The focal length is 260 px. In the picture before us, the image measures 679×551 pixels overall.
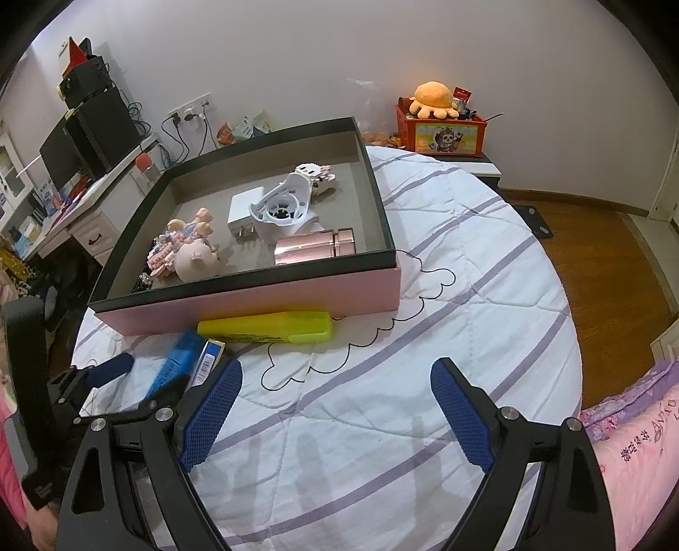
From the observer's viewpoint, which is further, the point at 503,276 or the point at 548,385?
the point at 503,276

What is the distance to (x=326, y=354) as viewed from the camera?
0.171m

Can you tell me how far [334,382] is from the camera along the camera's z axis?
6.25 inches

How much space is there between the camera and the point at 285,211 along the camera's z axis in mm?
209

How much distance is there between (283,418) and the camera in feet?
0.492

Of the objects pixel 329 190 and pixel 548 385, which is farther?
pixel 329 190

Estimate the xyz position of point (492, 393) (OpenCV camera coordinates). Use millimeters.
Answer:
(98, 64, 132)

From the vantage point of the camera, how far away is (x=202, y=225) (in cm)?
20.2

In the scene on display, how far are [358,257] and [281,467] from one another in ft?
0.439

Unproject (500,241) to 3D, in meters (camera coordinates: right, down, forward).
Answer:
(0.146, -0.043, 0.195)

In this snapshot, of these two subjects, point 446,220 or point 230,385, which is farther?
point 446,220

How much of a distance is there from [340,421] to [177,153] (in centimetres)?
140.9

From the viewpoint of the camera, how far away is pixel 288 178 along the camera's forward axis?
7.84 inches

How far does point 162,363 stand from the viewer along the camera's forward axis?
186mm

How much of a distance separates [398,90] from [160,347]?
45.41 inches

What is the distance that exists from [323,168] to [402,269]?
0.143 metres

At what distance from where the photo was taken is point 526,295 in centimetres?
16.3
